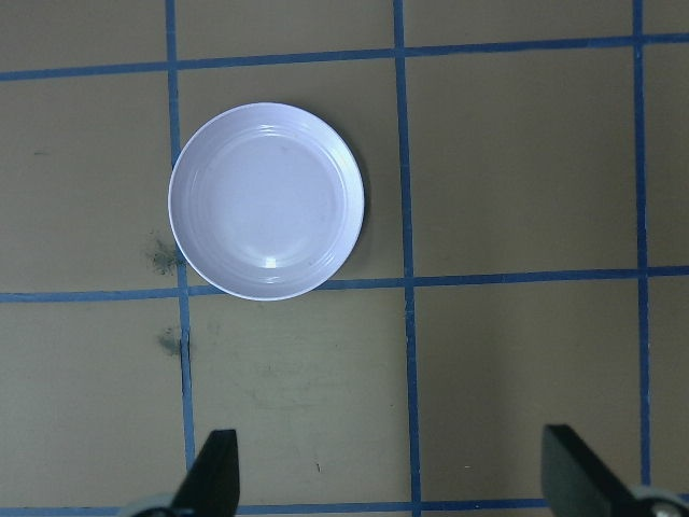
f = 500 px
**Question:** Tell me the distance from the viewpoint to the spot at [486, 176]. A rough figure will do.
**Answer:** Maybe 514 millimetres.

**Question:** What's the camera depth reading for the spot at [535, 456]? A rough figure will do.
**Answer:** 520 millimetres, roughly.

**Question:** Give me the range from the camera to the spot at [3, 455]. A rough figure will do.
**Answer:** The depth is 542 millimetres.

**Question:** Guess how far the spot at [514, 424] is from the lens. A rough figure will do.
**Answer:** The camera is 520 millimetres from the spot at [514, 424].

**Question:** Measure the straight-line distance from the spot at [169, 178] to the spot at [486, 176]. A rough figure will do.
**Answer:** Roughly 332 millimetres in a straight line.

